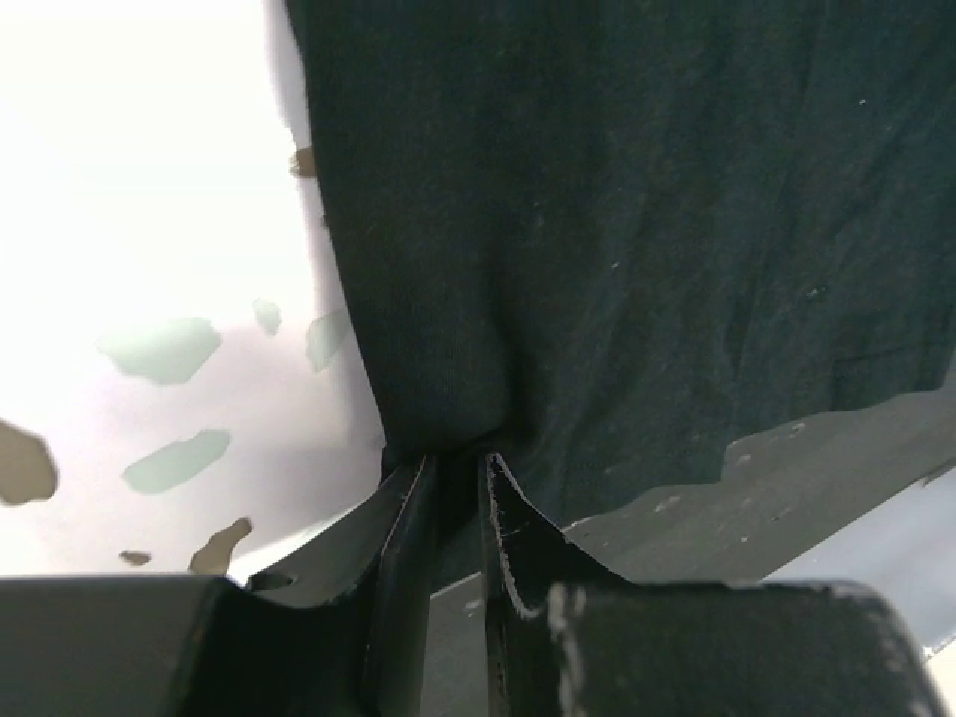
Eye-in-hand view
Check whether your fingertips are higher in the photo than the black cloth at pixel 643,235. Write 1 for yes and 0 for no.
0
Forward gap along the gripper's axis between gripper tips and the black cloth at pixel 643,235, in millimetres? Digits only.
39
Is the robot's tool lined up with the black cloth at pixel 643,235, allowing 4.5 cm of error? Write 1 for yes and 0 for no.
0
